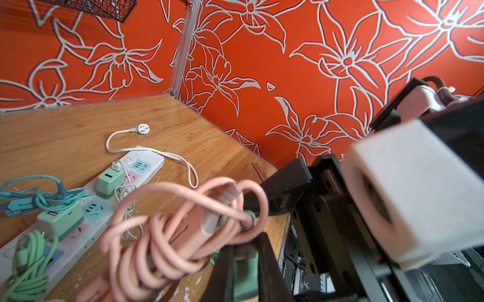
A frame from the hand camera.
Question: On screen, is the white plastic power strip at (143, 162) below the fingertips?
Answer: No

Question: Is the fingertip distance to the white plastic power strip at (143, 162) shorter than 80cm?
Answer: Yes

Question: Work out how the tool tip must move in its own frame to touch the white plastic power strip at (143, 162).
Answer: 25.3cm left, 14.1cm down, 30.5cm forward

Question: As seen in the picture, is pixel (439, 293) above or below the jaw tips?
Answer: Below

